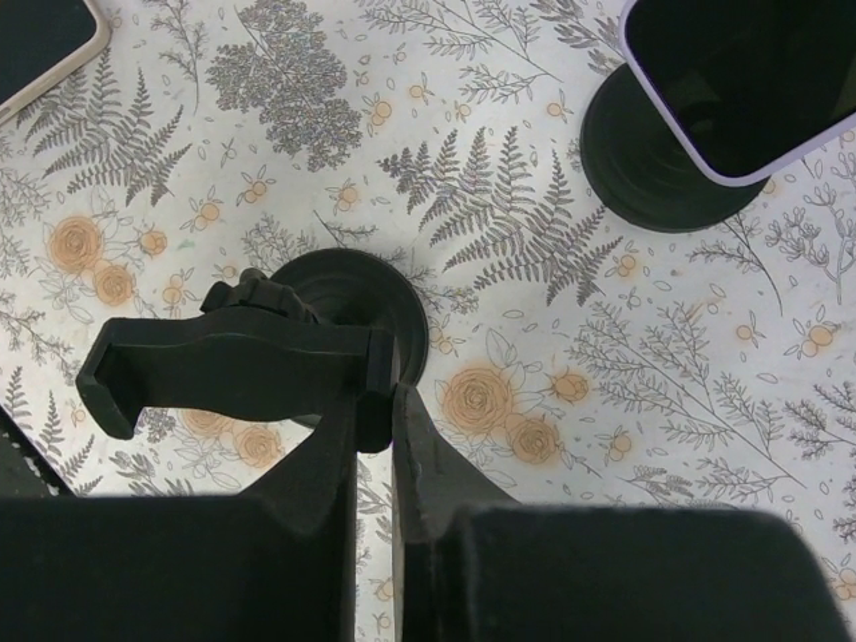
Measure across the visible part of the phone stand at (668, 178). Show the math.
Real span ≈ 10.1 cm
Edges: (588, 112), (720, 221)
Span in the image = √((720 − 588)² + (221 − 112)²) = 171 px
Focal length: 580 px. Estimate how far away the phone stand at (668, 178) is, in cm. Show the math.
Distance = focal length × real span / span in the image = 580 × 10.1 / 171 = 34.3 cm
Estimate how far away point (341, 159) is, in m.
0.38
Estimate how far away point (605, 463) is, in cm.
34.4
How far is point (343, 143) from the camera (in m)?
0.38
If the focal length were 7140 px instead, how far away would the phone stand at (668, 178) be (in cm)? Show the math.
Distance = focal length × real span / span in the image = 7140 × 10.1 / 171 = 421.7 cm
